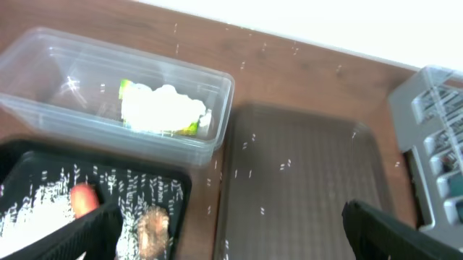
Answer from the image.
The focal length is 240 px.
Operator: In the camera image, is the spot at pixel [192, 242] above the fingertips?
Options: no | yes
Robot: no
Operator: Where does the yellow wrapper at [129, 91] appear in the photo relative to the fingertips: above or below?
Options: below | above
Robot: above
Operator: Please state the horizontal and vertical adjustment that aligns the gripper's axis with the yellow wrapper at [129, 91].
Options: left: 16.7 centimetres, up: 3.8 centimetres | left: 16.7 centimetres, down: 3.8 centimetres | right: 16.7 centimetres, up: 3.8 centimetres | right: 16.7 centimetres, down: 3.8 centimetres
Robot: left: 16.7 centimetres, down: 3.8 centimetres
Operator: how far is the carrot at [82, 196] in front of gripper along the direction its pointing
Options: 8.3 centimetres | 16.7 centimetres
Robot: 16.7 centimetres
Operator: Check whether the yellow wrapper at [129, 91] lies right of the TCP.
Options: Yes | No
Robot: No
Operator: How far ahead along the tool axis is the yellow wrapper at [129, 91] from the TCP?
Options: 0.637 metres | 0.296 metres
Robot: 0.296 metres
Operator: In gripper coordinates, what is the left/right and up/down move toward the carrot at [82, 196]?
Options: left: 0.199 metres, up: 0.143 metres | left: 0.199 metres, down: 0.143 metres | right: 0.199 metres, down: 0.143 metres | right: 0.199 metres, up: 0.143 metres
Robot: left: 0.199 metres, down: 0.143 metres
